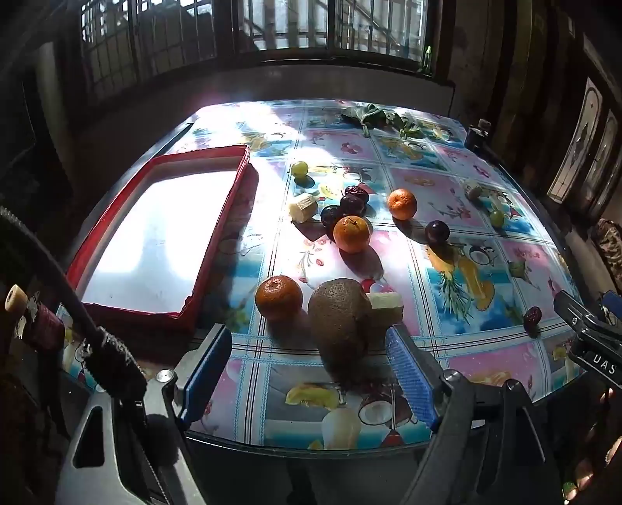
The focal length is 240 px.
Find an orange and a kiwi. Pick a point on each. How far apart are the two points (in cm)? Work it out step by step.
Orange: at (350, 232), depth ≈ 21.7 cm
Kiwi: at (340, 307), depth ≈ 15.4 cm
Difference across the image ≈ 6.0 cm
Depth difference = 21.7 - 15.4 = 6.3 cm
Total distance = √(difference across the image² + depth difference²) = √(6.0² + 6.3²) = 8.7 cm
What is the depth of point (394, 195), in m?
0.26
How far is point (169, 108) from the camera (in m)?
1.07
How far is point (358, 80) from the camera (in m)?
1.04
